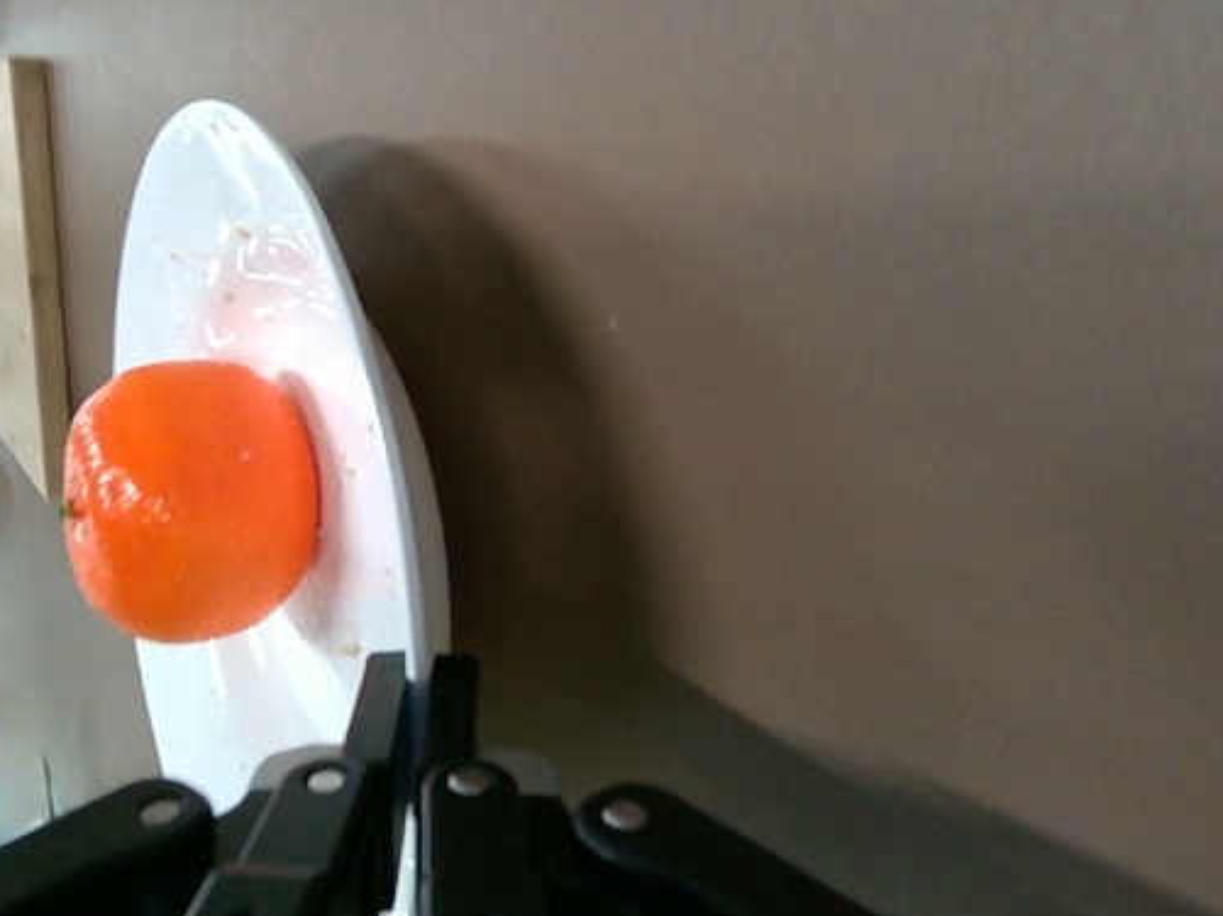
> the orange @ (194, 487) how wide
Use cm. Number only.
6
